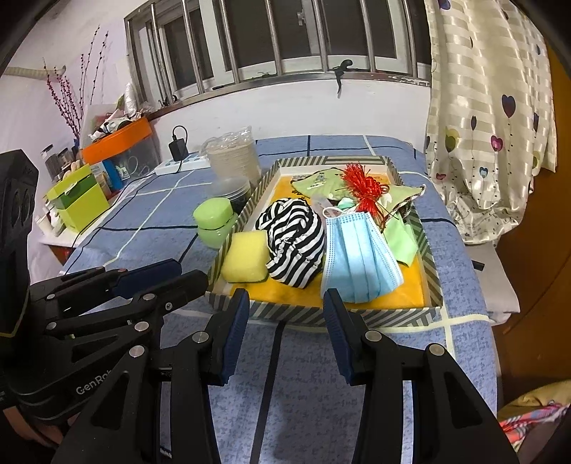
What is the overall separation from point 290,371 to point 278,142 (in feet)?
1.97

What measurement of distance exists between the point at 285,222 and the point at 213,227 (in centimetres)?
9.4

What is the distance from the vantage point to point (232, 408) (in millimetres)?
138

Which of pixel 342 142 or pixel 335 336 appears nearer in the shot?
pixel 335 336

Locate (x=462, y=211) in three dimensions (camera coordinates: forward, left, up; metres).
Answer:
(0.551, -0.596, 0.092)

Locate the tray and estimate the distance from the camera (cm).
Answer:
[317,316], 17.7 cm

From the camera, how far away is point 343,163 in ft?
1.32

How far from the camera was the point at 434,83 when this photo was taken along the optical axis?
0.41m

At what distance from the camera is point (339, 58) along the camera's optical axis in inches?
19.75

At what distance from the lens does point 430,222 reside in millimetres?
261

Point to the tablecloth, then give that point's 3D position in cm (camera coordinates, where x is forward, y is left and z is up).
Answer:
[314,386], at (14.7, -2.5, -11.8)

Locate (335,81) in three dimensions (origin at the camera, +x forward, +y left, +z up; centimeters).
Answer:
(51.0, -15.2, 46.2)

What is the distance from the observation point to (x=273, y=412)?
0.13 meters

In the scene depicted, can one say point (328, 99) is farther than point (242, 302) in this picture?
Yes

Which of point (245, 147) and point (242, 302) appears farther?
point (245, 147)

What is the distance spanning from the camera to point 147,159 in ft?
2.29

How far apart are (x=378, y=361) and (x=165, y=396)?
0.19 metres

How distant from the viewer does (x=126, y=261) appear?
1.009ft

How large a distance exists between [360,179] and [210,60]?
0.75 m
